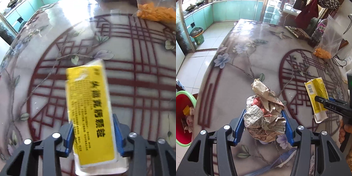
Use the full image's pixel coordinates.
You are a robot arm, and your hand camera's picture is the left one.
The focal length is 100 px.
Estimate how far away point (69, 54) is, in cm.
18.0
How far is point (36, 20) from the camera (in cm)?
27.5
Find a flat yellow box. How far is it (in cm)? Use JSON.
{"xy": [90, 113], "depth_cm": 9.3}
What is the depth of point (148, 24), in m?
0.182
